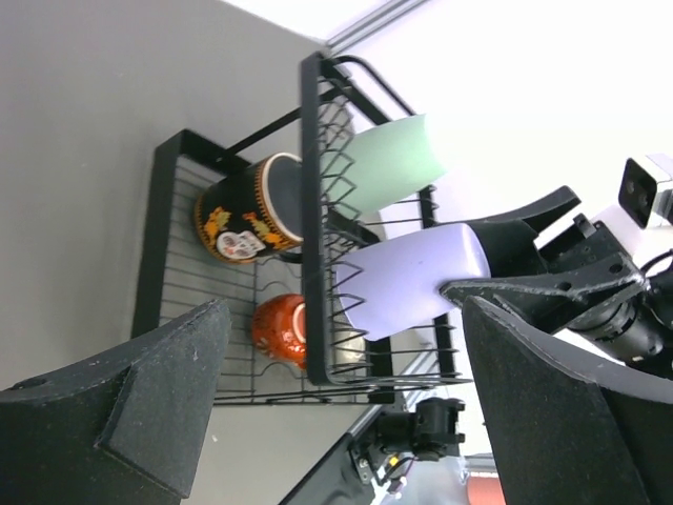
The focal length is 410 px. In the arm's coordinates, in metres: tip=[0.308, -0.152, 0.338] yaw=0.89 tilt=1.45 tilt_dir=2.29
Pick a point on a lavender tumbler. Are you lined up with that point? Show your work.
Lavender tumbler: at (405, 268)
Going straight down, the gripper lands at: (23, 393)
Error right in the picture ≈ 0.137 m
Error up in the picture ≈ 0.082 m
Picture right, in the arm's axes = (cos(yaw), sin(yaw)) = (cos(0.89), sin(0.89)) = (0.629, 0.777)
Picture up, in the arm's axes = (-sin(yaw), cos(yaw)) = (-0.777, 0.629)
Move = error right * picture right + error up * picture up = 0.137 * (0.629, 0.777) + 0.082 * (-0.777, 0.629) = (0.022, 0.158) m
Target = tip + move = (0.308, -0.152) + (0.022, 0.158) = (0.330, 0.006) m
Length of the move = sqrt(0.022^2 + 0.158^2) = 0.160 m
Lined up (within 0.02 m)? 0.160 >= 0.02, so no
